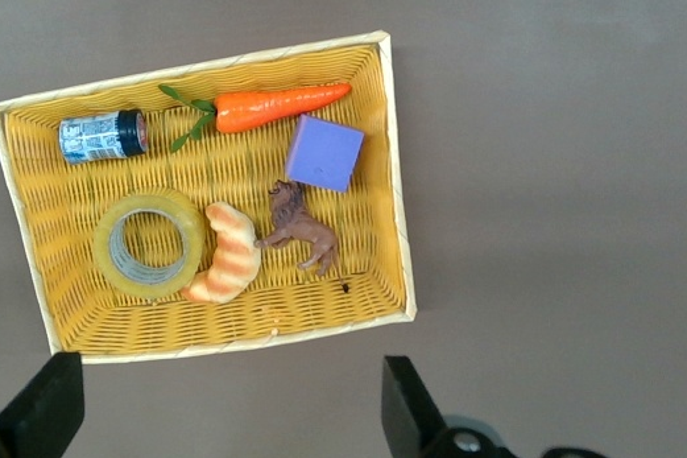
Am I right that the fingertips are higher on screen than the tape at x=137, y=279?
No.
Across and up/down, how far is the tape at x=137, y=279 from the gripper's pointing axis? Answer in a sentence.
It's 126 mm to the left and 85 mm down in the gripper's frame.
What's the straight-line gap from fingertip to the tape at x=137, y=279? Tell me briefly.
About 396 mm from the tape at x=137, y=279.
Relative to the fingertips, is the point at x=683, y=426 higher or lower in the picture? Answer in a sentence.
In the picture, the point at x=683, y=426 appears lower than the fingertips.
